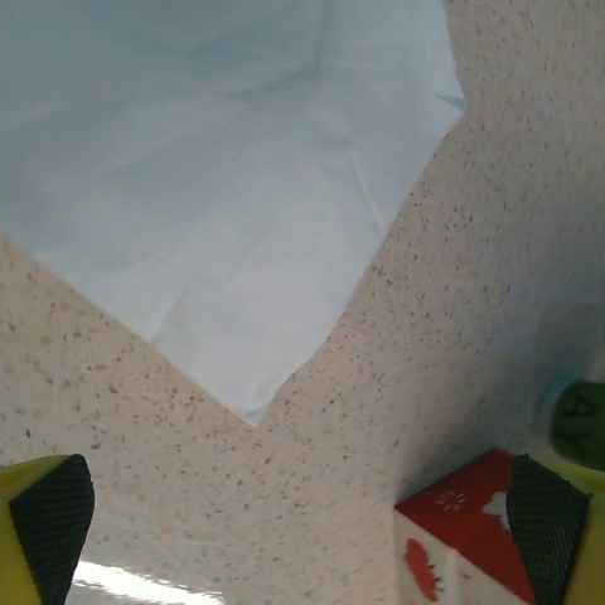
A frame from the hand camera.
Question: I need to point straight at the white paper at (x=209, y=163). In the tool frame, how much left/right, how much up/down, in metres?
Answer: 0.032 metres to the left; 0.038 metres up

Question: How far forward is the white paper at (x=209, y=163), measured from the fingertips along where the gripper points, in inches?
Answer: 4.2 inches

